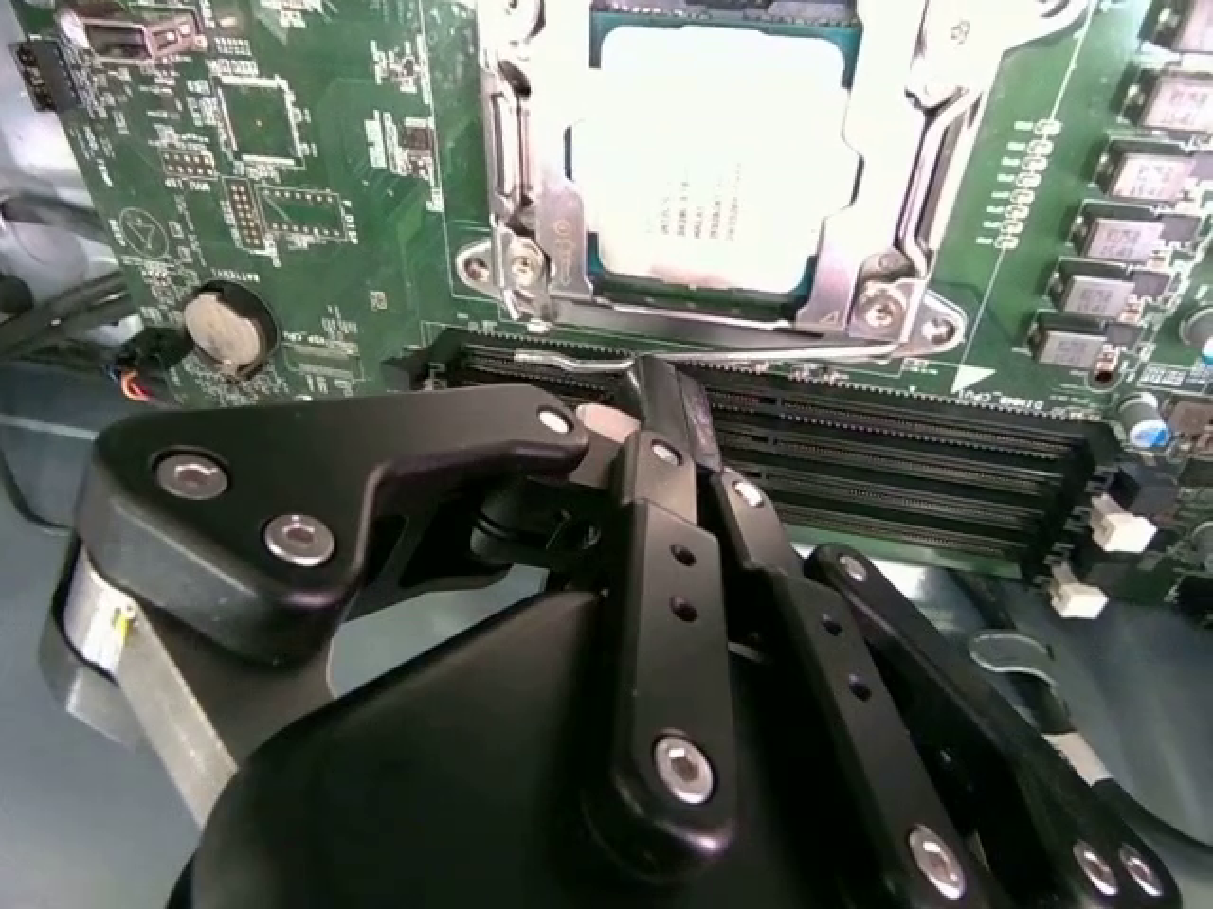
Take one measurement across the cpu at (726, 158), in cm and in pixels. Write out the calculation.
True span ≈ 4.5 cm
Endpoints: (595, 146), (856, 170)
Span in pixels = √((856 − 595)² + (170 − 146)²) = 262 px
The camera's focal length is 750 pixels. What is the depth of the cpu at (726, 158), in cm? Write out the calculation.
Distance = focal length × true span / span in pixels = 750 × 4.5 / 262 = 12.9 cm
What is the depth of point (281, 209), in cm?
16.5
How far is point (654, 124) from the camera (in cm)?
12.8
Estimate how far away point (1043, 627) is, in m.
0.17
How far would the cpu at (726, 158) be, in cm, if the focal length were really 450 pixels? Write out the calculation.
Distance = focal length × true span / span in pixels = 450 × 4.5 / 262 = 7.7 cm
